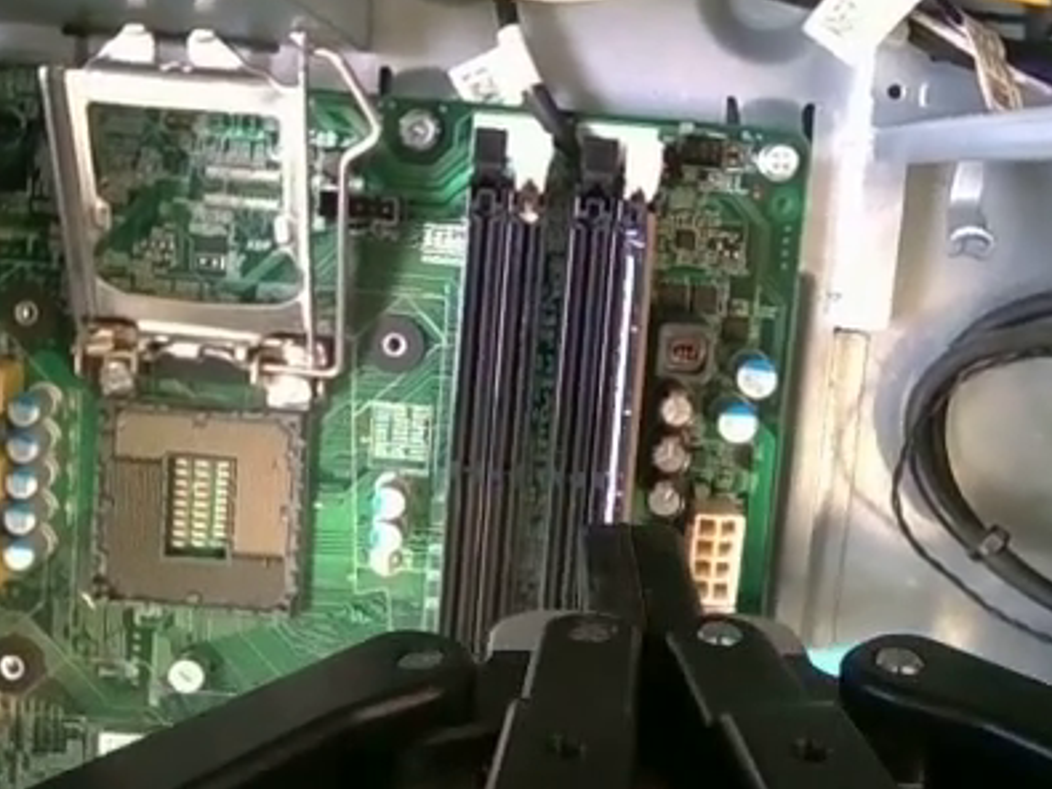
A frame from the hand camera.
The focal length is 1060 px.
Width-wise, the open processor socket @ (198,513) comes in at 39 millimetres.
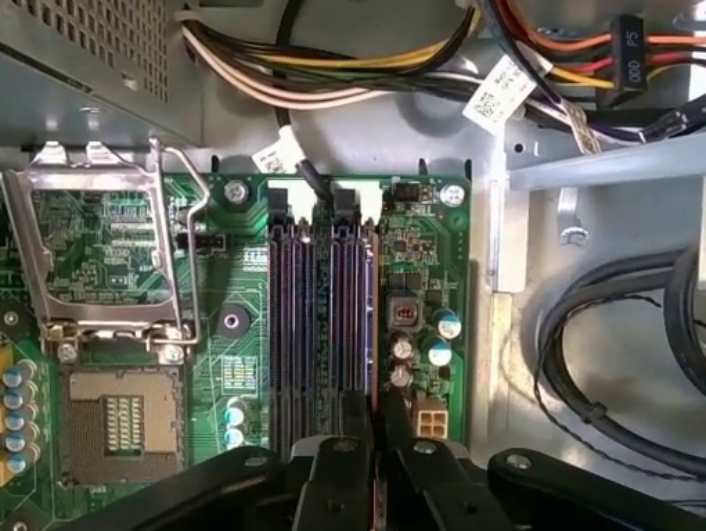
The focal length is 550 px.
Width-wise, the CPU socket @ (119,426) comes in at 42 millimetres.
